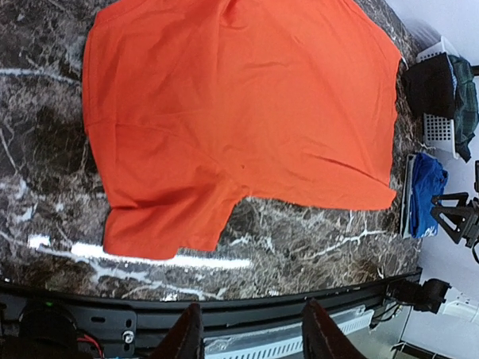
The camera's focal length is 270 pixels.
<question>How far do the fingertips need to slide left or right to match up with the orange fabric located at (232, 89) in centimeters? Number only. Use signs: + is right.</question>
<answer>-2.2</answer>
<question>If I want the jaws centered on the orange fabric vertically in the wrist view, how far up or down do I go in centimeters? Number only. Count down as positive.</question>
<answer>-4.6</answer>
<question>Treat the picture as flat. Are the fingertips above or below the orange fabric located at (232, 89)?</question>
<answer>below</answer>
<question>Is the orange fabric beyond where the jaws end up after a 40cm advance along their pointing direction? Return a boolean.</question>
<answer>false</answer>
